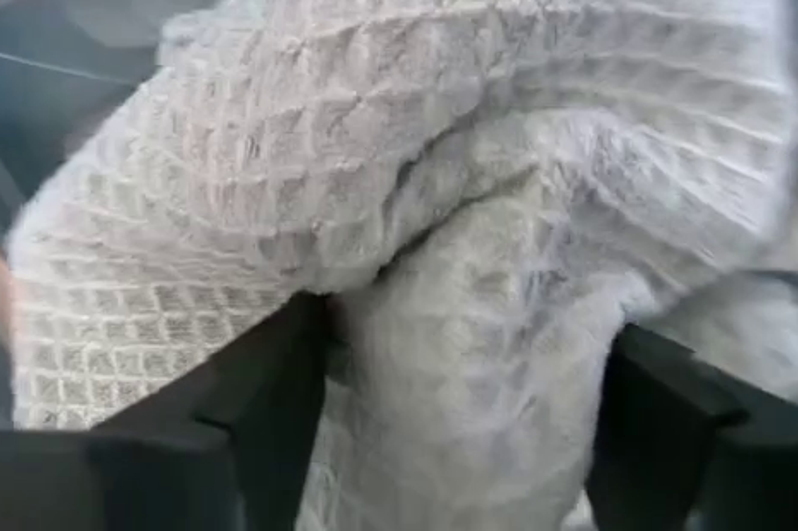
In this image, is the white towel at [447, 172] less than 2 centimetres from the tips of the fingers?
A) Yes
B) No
B
